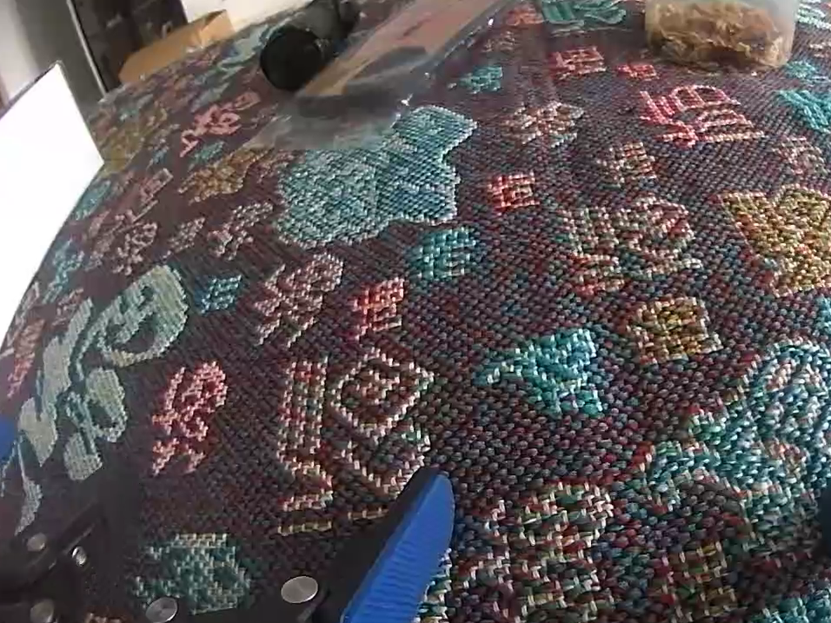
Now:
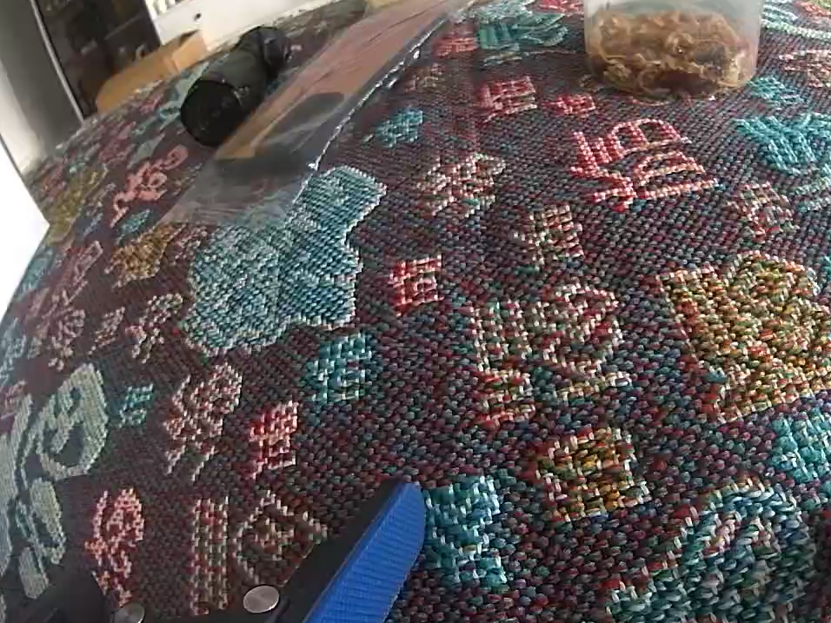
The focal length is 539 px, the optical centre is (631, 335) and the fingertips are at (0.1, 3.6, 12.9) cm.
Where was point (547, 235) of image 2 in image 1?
[625, 162]
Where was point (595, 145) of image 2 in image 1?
[659, 102]
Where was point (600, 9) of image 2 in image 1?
out of view
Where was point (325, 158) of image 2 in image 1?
[414, 98]
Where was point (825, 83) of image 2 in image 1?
out of view
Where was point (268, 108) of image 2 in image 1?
[350, 57]
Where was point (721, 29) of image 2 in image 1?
[763, 18]
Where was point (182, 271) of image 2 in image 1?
[270, 186]
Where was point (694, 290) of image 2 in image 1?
[748, 207]
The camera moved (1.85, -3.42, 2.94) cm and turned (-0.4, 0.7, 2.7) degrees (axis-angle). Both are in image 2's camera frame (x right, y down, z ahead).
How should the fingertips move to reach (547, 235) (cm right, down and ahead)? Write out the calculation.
In image 1: (625, 162)
Lens distortion: small
Without the rotation = (625, 162) rotated by (0.4, -0.7, -2.7) degrees = (610, 158)
Shift in y = 158 - 235 = -77 px
Pixels from centre = 158 - 335 = -177 px
Depth = (focal length * move down - pixels from centre * move ahead) / shift = (539 * (-3.42) - (-177) * 2.94) / (-77) = (-1843.38 - (-520.38)) / (-77) = -1323 / (-77) = 17.2 cm
Right of the camera = (x - centre x) * depth / focal length = (547 - 631) * 17.2 / 539 = -2.7 cm
Down from the camera = (y - centre y) * depth / focal length = (235 - 335) * 17.2 / 539 = -3.2 cm
Offset = (right, down, depth) - fingertips = (-2.7, -3.2, 17.2) - (0.1, 3.6, 12.9) = (-2.8, -6.8, 4.3) cm
If I closed now, would that point be between the fingertips? no
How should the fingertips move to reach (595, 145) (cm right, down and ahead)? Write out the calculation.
In image 1: (659, 102)
Lens distortion: too large to triangulate
Depth by eye ~ 19.4 cm
Right of the camera ~ -1.4 cm
Down from the camera ~ -7.2 cm
Offset = (right, down, depth) - fingertips = (-1.4, -7.2, 19.4) - (0.1, 3.6, 12.9) = (-1.5, -10.8, 6.5) cm
If I closed now, would that point be between the fingertips? no
